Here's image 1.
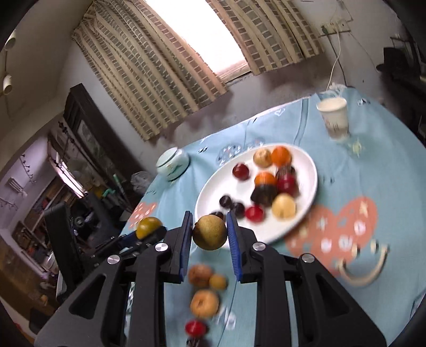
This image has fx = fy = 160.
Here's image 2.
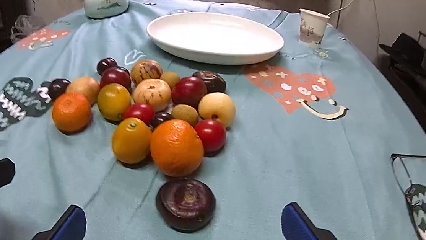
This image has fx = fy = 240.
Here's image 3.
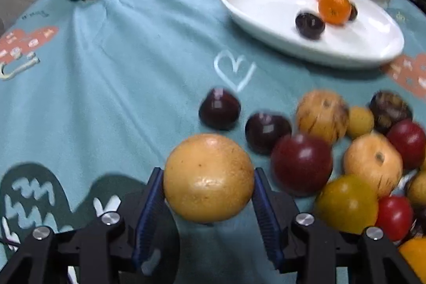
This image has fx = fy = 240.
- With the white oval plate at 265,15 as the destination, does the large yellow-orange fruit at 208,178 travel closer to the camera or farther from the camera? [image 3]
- farther
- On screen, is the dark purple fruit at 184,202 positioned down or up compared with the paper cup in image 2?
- down
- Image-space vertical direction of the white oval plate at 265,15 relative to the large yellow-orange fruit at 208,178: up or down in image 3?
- up
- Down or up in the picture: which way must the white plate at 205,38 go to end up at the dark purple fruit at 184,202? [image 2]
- down
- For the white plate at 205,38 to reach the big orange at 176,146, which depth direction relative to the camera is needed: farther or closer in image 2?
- closer
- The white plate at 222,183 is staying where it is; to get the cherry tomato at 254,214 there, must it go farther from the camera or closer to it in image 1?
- farther
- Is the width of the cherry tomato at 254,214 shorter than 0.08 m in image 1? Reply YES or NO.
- YES
